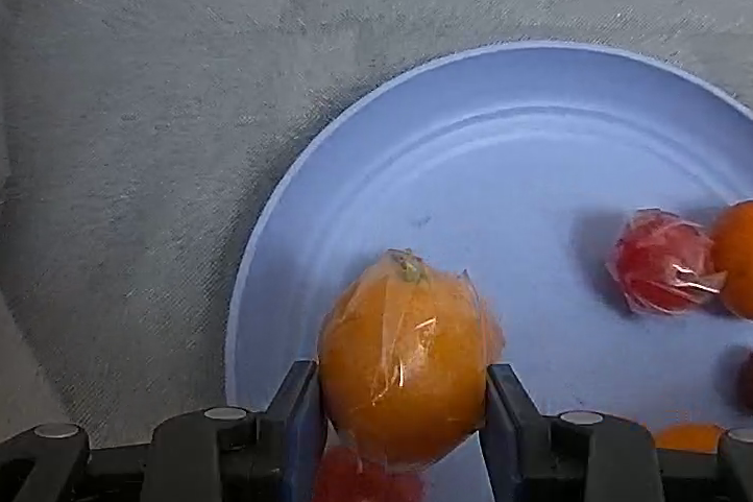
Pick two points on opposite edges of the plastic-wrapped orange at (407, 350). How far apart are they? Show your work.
True size ≈ 3.8 cm
Edge pixels: (377, 465), (430, 267)
Size in pixels = √((430 - 377)² + (465 - 267)²) = 205 px
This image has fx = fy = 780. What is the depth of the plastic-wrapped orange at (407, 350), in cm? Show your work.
Distance = focal length · true size / size in pixels = 780 · 3.8 / 205 = 14.5 cm
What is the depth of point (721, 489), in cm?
8.9
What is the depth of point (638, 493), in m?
0.08
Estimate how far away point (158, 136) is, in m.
0.25
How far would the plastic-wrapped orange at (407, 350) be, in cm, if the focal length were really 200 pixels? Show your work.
Distance = focal length · true size / size in pixels = 200 · 3.8 / 205 = 3.7 cm
